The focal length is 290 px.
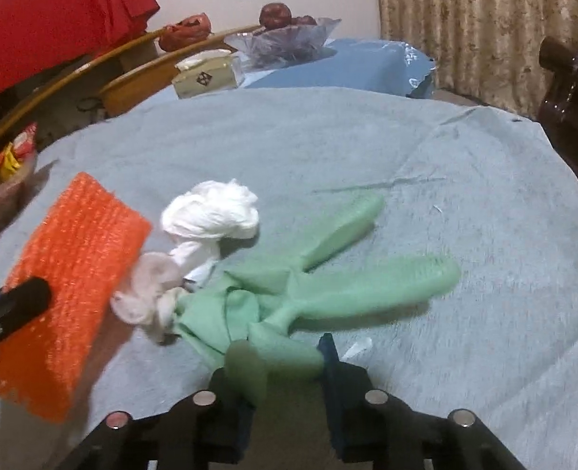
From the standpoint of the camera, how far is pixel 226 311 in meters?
0.123

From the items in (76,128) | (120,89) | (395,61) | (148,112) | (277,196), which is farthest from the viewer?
(76,128)

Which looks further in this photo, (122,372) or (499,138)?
(499,138)

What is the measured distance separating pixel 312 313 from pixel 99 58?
4.036ft

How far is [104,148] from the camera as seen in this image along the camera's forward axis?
422 mm

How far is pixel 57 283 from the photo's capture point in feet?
0.366

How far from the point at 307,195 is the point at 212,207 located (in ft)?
0.239

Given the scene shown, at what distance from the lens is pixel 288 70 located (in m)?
0.515

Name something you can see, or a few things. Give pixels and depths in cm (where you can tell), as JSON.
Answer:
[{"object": "green glove", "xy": [337, 276], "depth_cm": 12.2}, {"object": "orange foam net", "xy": [75, 276]}, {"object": "white tissue", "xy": [213, 217], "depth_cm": 15.7}]

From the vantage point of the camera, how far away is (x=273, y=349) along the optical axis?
9.3 cm

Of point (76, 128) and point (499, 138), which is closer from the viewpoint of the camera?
point (499, 138)

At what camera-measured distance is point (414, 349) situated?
11.5 centimetres

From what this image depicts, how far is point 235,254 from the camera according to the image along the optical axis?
0.585 ft

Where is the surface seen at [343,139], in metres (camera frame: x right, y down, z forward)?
(0.049, -0.088, 0.255)

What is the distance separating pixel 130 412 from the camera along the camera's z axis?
11.5cm

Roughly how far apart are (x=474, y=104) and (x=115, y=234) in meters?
2.086

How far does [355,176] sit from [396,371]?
14.4cm

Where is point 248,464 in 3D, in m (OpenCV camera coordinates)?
(-0.017, 0.094, 0.092)
